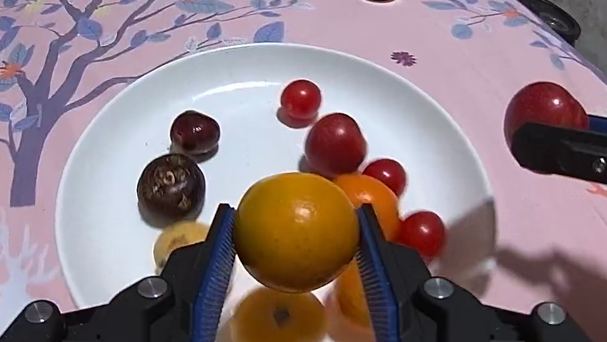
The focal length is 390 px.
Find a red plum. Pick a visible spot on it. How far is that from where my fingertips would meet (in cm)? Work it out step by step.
Where the fingertips would meet: at (293, 221), depth ≈ 13.1 cm
Red plum: at (334, 144), depth ≈ 22.6 cm
Forward = object depth − fingertip depth = 22.6 − 13.1 = 9.5 cm
Right of the fingertips ≈ 2.4 cm
Down from the fingertips ≈ -2.1 cm
Distance = √(forward² + right² + down²) = √(9.5² + 2.4² + (-2.1)²) = 10.0 cm
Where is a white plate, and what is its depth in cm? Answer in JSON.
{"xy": [112, 147], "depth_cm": 23.2}
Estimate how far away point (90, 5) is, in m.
0.414
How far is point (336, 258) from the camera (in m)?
0.102
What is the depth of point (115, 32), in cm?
37.6
